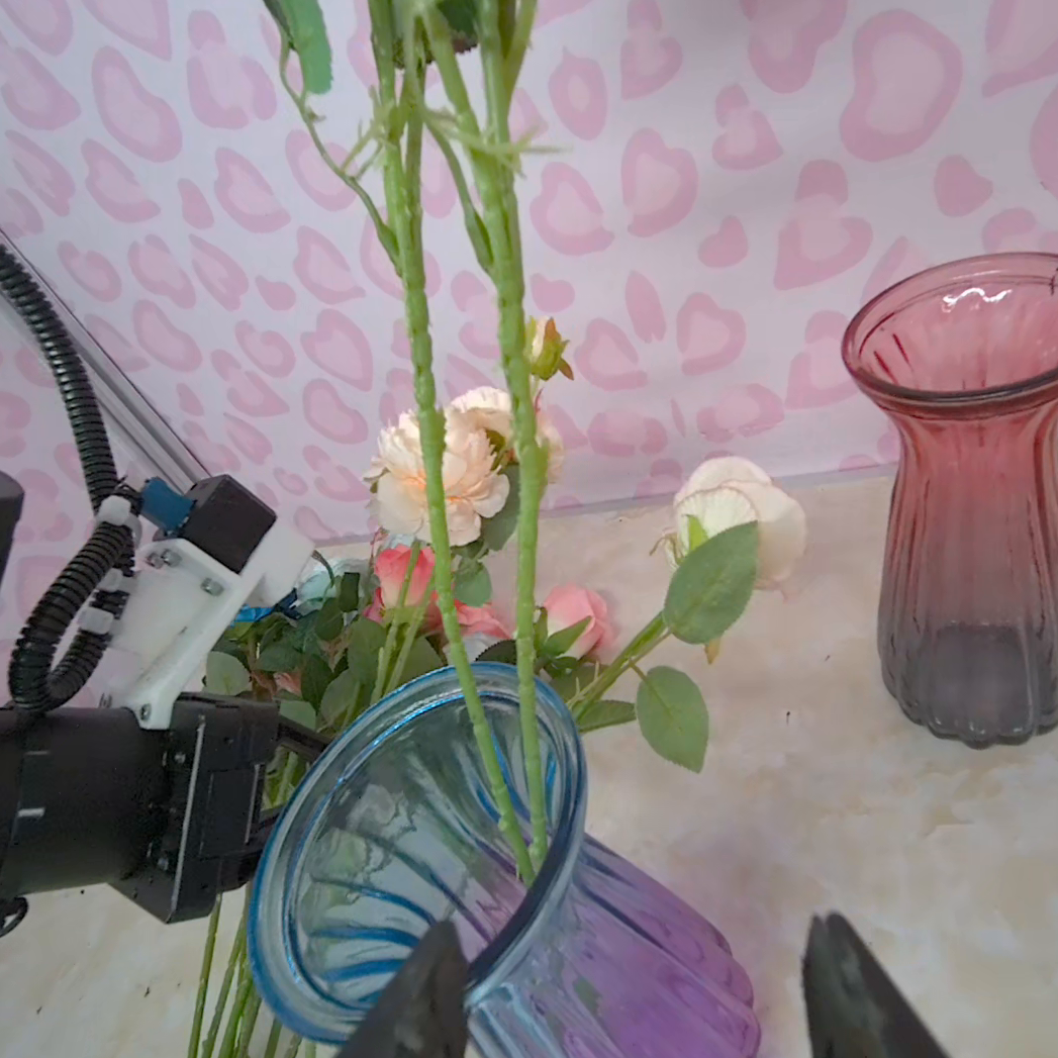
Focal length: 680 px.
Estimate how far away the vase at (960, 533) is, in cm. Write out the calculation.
True span ≈ 22.5 cm
Opposite edges: (935, 733), (996, 255)
Span in pixels = √((996 − 935)² + (733 − 255)²) = 482 px
Distance = focal length × true span ÷ span in pixels = 680 × 22.5 ÷ 482 = 31.7 cm
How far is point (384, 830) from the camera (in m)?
0.220
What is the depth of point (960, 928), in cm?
31.8
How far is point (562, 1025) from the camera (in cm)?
20.6
